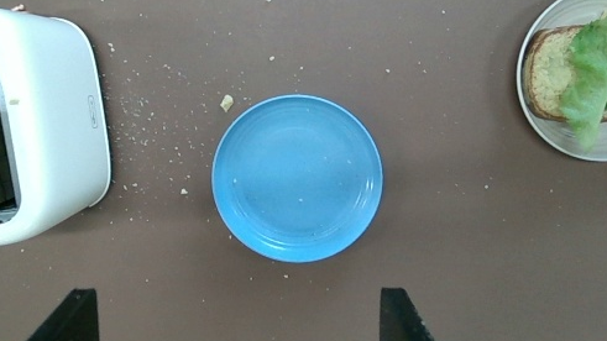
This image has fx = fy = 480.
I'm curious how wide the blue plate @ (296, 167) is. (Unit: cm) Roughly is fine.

Around 20 cm.

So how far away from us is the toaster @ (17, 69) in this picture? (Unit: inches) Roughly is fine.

Around 17 in.

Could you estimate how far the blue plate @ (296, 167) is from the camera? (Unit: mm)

Around 571 mm.

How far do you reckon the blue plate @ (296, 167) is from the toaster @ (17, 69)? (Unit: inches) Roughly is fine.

Around 12 in.

